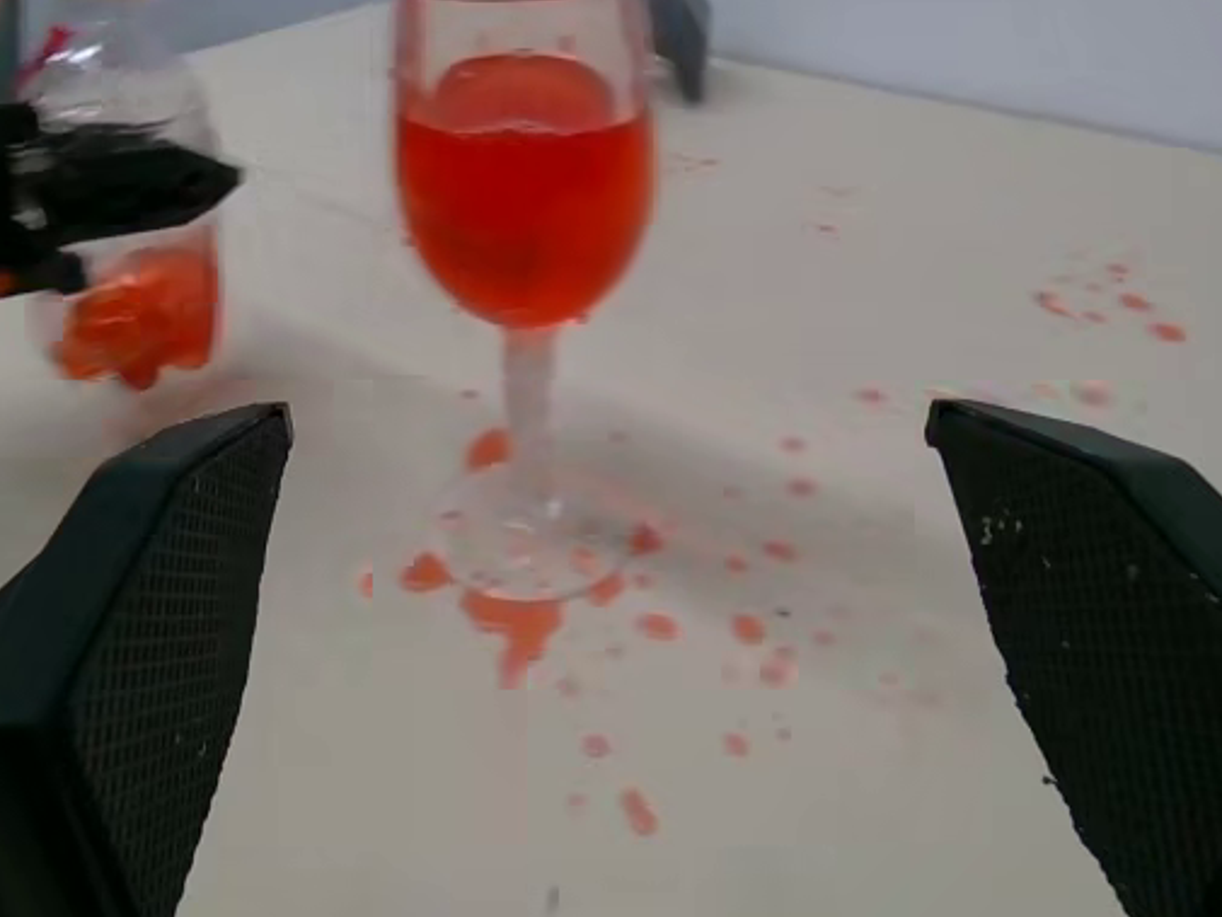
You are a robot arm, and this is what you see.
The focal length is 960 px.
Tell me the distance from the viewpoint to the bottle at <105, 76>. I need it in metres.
Around 0.306 metres.
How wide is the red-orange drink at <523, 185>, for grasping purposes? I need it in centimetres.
Maybe 6.3 centimetres.
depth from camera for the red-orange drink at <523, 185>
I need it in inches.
About 8.5 inches from the camera.
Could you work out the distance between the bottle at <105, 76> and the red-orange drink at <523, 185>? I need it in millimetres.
169 millimetres or so.
